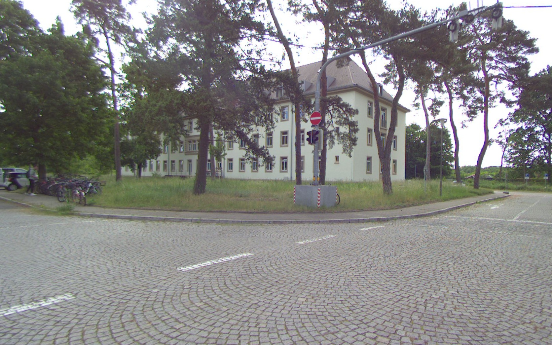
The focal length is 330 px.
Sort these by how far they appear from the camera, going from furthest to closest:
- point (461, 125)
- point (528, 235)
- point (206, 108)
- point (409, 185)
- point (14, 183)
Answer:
point (461, 125), point (14, 183), point (409, 185), point (206, 108), point (528, 235)

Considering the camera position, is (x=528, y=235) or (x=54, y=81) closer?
(x=528, y=235)

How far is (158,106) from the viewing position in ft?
40.5

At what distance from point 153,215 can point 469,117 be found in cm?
4093

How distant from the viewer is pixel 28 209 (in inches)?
531

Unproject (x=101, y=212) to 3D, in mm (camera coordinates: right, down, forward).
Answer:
(-6291, 1392, 12163)

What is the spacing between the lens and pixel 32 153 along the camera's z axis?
25495mm

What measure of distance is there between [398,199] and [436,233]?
9393 millimetres

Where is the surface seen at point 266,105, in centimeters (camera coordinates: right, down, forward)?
(-61, -421, 2130)

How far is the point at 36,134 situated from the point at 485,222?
90.1 ft

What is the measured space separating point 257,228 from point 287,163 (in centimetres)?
3678

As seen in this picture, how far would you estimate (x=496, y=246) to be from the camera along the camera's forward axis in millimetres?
6765

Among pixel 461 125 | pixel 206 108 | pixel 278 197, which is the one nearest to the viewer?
pixel 206 108

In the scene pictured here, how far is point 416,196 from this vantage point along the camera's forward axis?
19096mm

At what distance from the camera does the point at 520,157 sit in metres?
73.4

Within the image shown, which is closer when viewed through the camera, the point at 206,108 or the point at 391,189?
the point at 206,108

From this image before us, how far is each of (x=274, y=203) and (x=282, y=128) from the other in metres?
33.1

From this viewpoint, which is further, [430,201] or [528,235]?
[430,201]

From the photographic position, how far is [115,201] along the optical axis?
48.9 feet

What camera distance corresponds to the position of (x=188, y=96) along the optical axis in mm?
15070

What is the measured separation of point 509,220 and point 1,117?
2834 centimetres

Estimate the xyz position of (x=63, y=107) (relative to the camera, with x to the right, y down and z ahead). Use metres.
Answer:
(-14.40, -4.23, 23.03)

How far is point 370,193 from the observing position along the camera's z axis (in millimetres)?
17955
